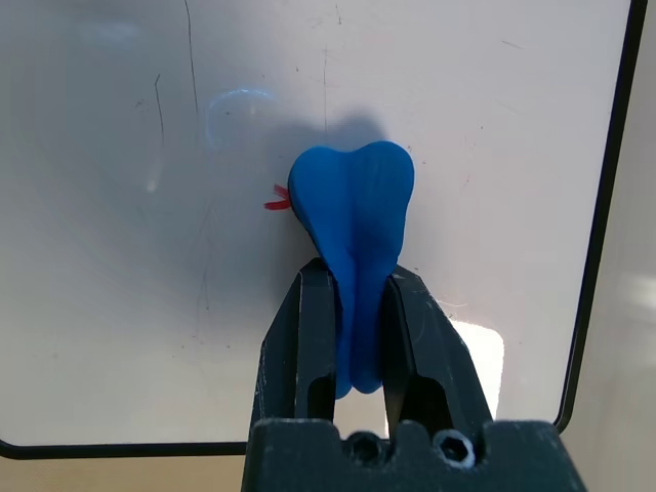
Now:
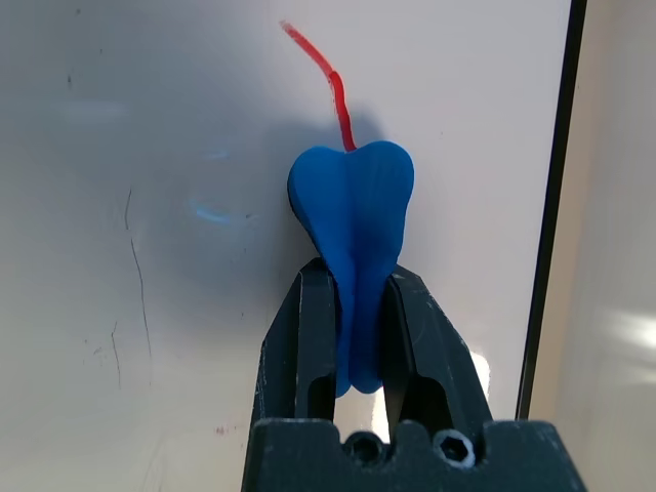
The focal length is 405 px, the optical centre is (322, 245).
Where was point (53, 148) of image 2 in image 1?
out of view
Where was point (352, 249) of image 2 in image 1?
moved
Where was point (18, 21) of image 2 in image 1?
out of view
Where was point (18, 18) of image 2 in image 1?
out of view
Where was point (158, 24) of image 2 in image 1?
out of view
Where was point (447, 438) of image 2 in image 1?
on the gripper
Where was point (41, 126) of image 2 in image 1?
out of view
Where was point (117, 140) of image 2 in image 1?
out of view
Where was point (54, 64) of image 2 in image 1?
out of view
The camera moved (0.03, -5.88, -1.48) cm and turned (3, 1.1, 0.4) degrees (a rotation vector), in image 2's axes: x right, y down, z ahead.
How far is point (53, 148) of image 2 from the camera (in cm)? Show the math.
Match in image 1: out of view, so can't triangulate
Depth by eye ≈ 11.7 cm
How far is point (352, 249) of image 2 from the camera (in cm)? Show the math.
Match in image 1: it moved, so can't triangulate
Depth by eye ≈ 11.2 cm
